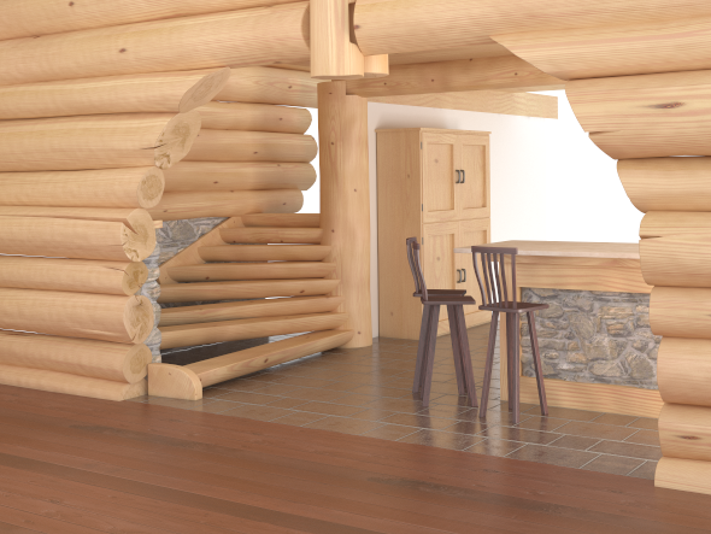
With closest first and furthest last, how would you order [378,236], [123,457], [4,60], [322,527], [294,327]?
[322,527] < [123,457] < [4,60] < [294,327] < [378,236]

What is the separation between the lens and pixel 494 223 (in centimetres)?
1515

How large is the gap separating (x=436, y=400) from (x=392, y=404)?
398 mm

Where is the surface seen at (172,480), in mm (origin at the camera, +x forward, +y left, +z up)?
(6671, 1136, -1322)

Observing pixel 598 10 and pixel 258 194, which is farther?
pixel 258 194

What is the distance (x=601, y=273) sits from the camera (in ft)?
27.8

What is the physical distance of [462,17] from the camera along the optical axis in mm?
7089

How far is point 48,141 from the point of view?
937 centimetres

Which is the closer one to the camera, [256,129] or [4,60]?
[4,60]

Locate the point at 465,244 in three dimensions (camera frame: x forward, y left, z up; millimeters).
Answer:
(13132, -1336, 284)

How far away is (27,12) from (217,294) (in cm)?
348

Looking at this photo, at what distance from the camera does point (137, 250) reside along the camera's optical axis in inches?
355

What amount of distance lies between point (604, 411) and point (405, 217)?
4.25 m

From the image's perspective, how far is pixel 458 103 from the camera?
14.1 metres

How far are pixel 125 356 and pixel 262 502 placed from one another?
317 cm

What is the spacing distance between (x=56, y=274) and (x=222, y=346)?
288 cm

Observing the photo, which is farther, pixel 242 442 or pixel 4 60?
pixel 4 60

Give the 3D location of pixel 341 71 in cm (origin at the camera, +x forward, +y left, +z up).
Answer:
(758, 10, 140)

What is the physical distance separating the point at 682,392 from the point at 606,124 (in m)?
1.66

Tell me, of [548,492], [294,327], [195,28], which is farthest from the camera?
[294,327]

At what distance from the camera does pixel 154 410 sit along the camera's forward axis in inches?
340

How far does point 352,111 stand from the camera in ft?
38.0

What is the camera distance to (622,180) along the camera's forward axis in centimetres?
669
